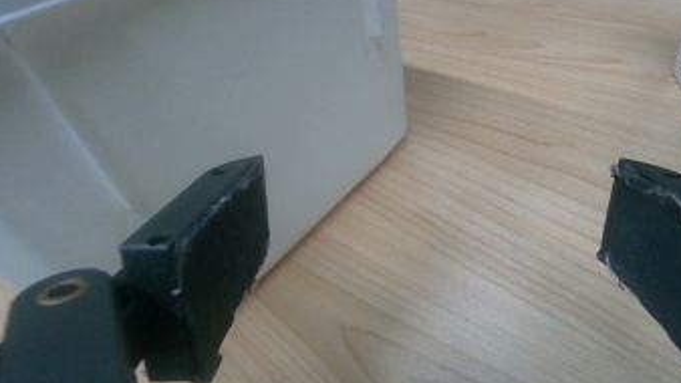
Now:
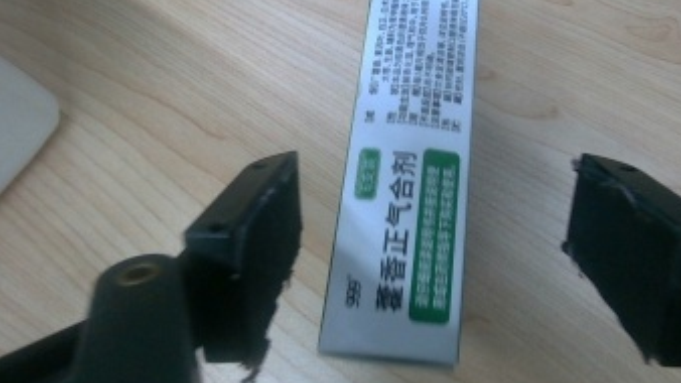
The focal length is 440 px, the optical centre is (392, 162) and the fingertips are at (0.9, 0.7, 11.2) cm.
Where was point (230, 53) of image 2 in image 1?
[533, 96]
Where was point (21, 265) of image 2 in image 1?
[382, 237]
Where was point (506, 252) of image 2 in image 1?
out of view
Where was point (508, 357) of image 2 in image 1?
out of view
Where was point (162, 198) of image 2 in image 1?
[509, 186]
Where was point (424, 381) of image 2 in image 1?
out of view
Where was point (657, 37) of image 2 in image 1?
out of view
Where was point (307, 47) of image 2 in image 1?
[600, 89]
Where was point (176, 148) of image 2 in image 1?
[509, 152]
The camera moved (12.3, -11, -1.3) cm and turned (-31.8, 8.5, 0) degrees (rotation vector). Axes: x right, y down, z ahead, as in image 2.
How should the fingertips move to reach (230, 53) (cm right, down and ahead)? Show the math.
Same point in image 1: (533, 96)
Lens distortion: small
Corrected for the turn = (533, 96) rotated by (31.8, -8.5, 0) degrees = (492, -201)
Parallax in x = 492 - 230 = 262 px
Pixels from centre = 492 - 392 = 100 px
Depth = (focal length * move right - pixels from centre * move ahead) / parallax = (440 * 12.3 - 100 * (-1.3)) / 262 = (5412 - (-130)) / 262 = 5542 / 262 = 21.2 cm
Right of the camera = (x - centre x) * depth / focal length = (230 - 392) * 21.2 / 440 = -7.8 cm
Down from the camera = (y - centre y) * depth / focal length = (53 - 162) * 21.2 / 440 = -5.3 cm
Offset = (right, down, depth) - fingertips = (-7.8, -5.3, 21.2) - (0.9, 0.7, 11.2) = (-8.7, -6.0, 10.0) cm
Between the fingers? no
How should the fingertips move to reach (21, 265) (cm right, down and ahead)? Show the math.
Same point in image 1: (382, 237)
Lens distortion: small
Corrected for the turn = (382, 237) rotated by (31.8, -8.5, 0) degrees = (311, -18)
Parallax in x = 311 - 21 = 290 px
Pixels from centre = 311 - 392 = -81 px
Depth = (focal length * move right - pixels from centre * move ahead) / parallax = (440 * 12.3 - (-81) * (-1.3)) / 290 = (5412 - 105.3) / 290 = 5306.7 / 290 = 18.3 cm
Right of the camera ≈ -15.6 cm
Down from the camera ≈ 4.3 cm
Offset = (right, down, depth) - fingertips = (-15.6, 4.3, 18.3) - (0.9, 0.7, 11.2) = (-16.5, 3.6, 7.1) cm
Between the fingers? no
